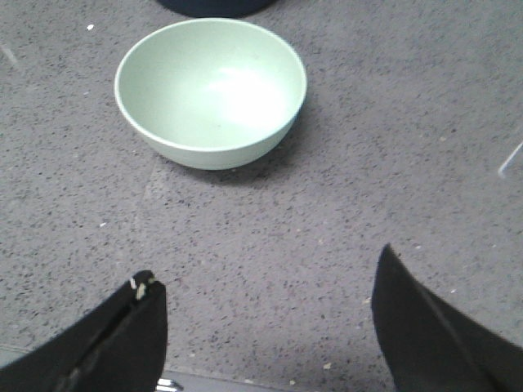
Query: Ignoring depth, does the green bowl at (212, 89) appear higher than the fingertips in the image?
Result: Yes
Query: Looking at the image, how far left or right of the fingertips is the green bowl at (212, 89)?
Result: Left: 5 cm
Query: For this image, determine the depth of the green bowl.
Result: 35 cm
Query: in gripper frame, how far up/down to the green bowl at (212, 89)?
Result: Up: 3 cm
